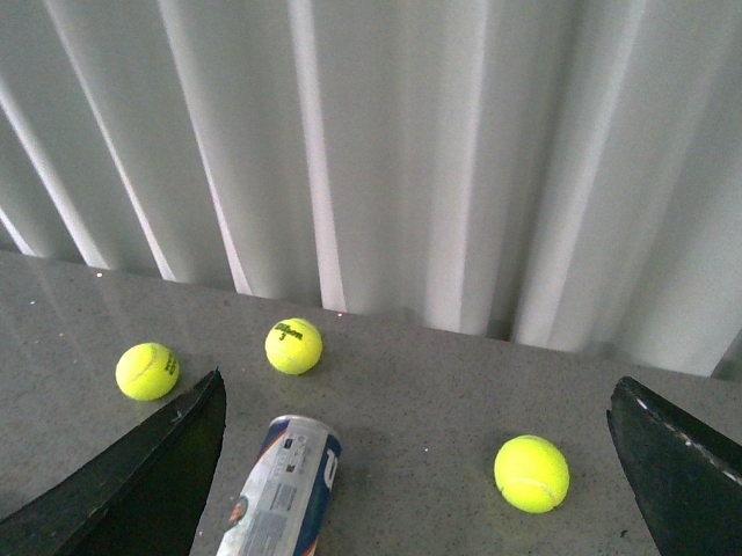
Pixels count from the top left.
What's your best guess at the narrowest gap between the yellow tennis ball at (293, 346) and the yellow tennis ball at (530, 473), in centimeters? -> 23
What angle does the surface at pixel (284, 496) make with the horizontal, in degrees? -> 13
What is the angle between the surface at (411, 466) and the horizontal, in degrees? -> 0
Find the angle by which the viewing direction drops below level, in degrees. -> 38
